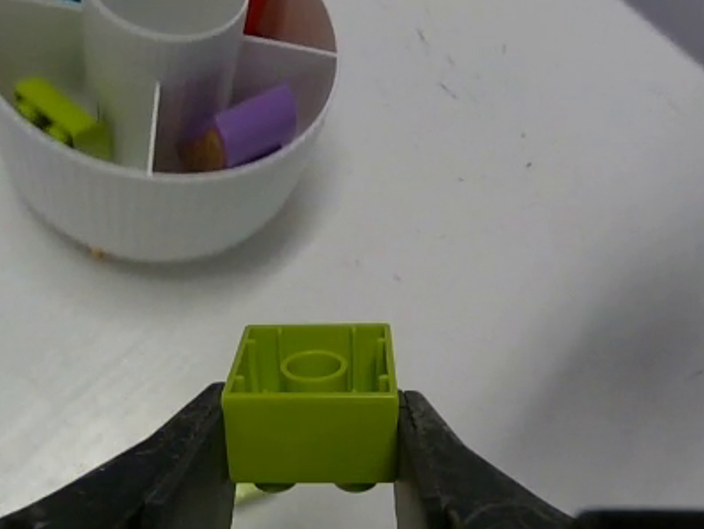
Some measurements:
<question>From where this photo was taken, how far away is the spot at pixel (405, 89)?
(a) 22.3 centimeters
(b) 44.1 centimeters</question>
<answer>(b) 44.1 centimeters</answer>
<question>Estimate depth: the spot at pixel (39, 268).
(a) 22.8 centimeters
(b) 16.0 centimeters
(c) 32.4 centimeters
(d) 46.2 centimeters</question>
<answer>(c) 32.4 centimeters</answer>
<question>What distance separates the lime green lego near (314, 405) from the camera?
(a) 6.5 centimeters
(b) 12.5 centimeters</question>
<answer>(b) 12.5 centimeters</answer>
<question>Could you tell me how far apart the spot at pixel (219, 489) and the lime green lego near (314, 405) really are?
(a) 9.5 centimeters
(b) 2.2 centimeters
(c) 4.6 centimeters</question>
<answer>(b) 2.2 centimeters</answer>
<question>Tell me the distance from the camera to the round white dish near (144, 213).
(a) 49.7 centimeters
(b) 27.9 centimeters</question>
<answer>(b) 27.9 centimeters</answer>
